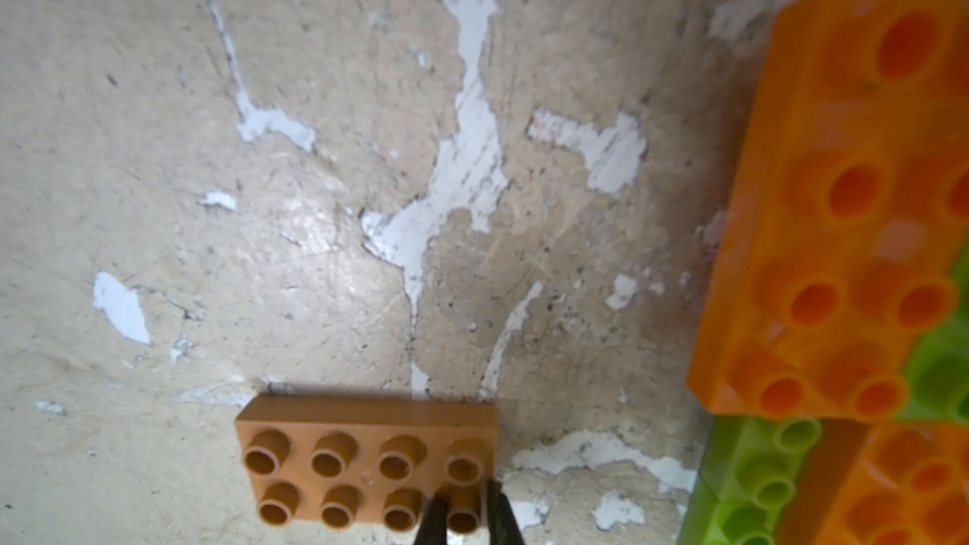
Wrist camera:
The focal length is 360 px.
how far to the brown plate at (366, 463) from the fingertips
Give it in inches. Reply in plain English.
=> From the end effector fingertips to the brown plate it is 1.2 inches.
